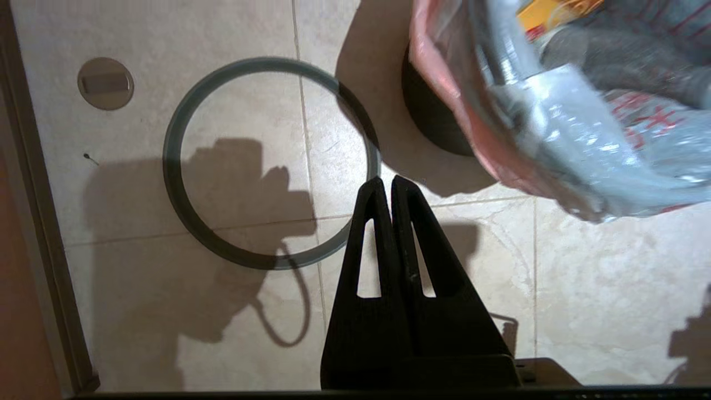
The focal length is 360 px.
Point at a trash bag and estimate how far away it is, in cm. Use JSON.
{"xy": [554, 142], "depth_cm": 18.8}
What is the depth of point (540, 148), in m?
0.194
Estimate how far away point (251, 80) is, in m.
0.430
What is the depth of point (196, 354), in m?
0.472
